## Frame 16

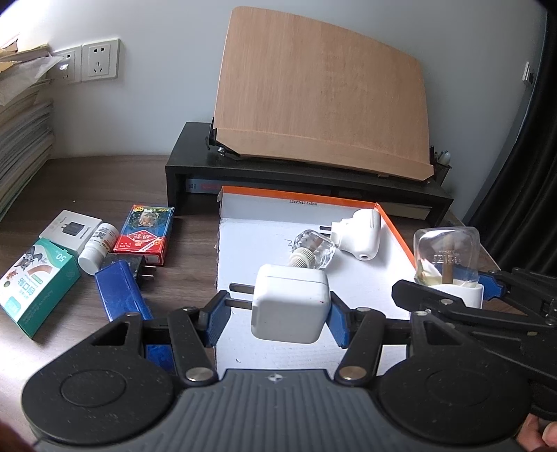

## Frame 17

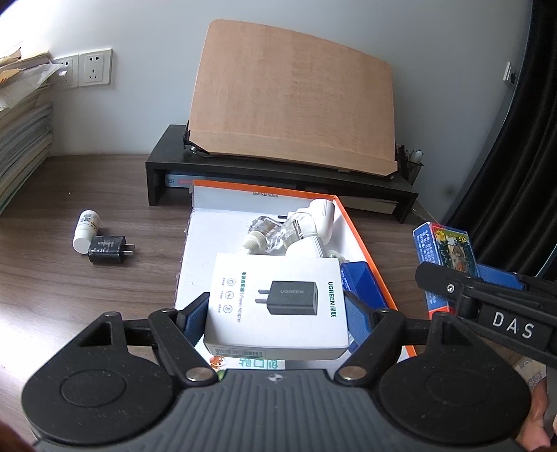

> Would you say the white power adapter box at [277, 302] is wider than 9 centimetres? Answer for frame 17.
No
